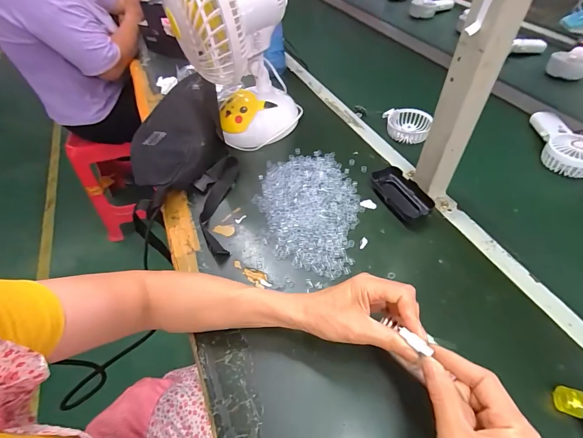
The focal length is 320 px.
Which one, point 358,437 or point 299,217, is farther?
point 299,217

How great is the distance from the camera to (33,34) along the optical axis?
2.718 feet

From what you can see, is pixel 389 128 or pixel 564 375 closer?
pixel 564 375

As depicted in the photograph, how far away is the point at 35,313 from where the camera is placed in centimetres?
25.3

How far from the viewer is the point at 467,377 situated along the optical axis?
0.820 ft

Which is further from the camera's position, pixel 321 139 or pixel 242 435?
pixel 321 139

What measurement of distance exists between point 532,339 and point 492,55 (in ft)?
1.063

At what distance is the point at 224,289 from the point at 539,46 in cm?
108.4

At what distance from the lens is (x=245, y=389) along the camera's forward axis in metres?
0.353

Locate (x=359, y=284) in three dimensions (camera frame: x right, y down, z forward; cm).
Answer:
(6.6, 6.3, 30.5)

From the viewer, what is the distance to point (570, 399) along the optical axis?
30.8 cm

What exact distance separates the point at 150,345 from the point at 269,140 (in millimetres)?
449

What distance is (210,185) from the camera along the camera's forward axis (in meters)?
0.564

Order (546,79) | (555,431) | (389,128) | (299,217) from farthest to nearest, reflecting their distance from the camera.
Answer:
(546,79) → (389,128) → (299,217) → (555,431)

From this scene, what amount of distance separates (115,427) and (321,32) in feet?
3.876

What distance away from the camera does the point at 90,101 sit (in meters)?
0.994

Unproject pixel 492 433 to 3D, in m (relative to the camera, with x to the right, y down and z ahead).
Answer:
(0.140, 0.149, 0.219)

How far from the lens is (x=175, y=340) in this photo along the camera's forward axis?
597mm

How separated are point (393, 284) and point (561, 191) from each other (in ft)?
1.930

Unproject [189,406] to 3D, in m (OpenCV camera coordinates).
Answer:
(-0.153, 0.281, 0.473)

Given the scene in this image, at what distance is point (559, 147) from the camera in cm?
56.4

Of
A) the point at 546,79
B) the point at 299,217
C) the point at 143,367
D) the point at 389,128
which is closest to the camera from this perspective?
the point at 299,217

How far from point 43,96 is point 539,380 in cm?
133.0
